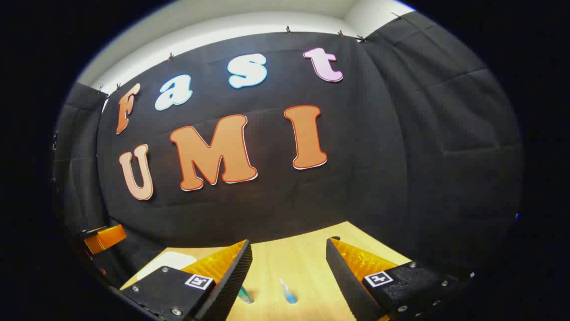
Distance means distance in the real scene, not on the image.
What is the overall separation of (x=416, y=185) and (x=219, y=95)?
3.474 ft

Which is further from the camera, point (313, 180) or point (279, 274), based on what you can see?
point (313, 180)

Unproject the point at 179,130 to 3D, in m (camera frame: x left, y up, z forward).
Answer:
(0.468, 0.163, 0.592)

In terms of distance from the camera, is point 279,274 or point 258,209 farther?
point 258,209

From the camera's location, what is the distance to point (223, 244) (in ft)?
2.19

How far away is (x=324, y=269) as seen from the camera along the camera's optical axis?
412mm

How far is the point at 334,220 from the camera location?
75.2 centimetres

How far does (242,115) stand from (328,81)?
467 millimetres

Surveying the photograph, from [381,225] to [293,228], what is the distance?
52.8 cm

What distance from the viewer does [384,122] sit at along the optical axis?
685 mm

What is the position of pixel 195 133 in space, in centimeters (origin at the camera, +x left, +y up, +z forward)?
(38.4, 13.7, 60.5)

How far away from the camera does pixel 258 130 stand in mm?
655

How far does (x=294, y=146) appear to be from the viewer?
2.251ft

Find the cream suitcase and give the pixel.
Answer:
(168, 262)

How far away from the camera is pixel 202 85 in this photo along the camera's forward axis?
1.999 feet

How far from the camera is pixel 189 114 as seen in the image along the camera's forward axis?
1.979ft

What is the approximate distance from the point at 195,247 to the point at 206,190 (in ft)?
1.32
